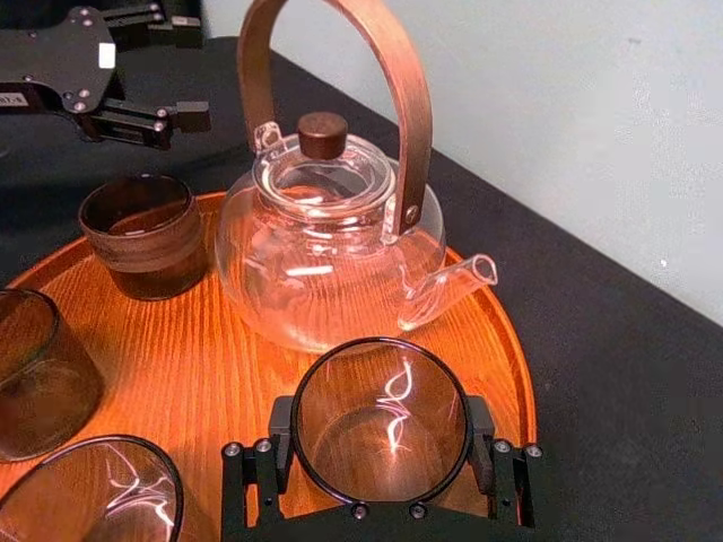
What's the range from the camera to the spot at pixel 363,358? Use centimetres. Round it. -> 19 cm
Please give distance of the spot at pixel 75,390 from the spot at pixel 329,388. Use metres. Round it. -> 0.14 m
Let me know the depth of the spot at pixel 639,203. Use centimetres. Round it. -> 32 cm
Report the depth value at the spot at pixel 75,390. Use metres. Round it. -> 0.23 m
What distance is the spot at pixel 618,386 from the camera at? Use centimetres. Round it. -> 27 cm
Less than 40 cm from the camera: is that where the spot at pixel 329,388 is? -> yes
